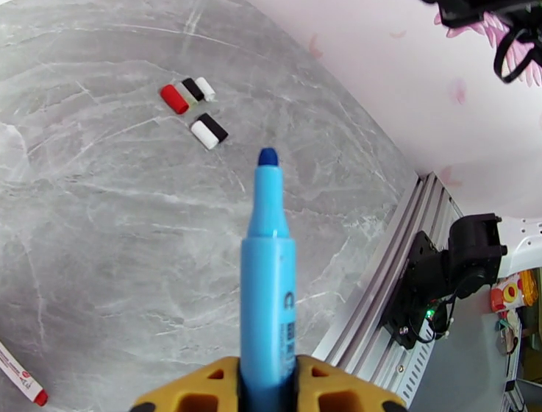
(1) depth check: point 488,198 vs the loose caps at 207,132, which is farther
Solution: point 488,198
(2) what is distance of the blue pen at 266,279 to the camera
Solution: 7.5 cm
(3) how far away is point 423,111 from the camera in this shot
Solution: 56.0 cm
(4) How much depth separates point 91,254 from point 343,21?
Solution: 33.1 cm
